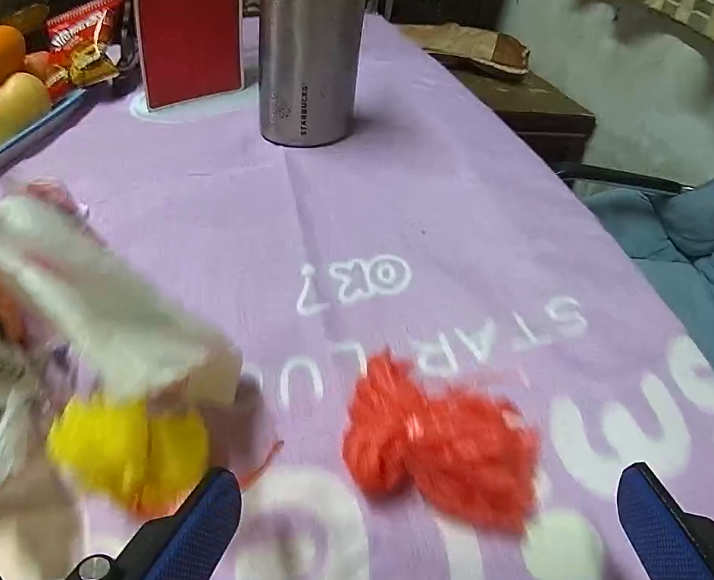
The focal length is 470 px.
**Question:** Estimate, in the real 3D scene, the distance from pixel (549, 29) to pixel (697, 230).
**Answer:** 95.7 cm

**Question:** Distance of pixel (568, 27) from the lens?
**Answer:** 114.5 cm

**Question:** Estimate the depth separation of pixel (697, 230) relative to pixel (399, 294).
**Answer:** 40.0 cm

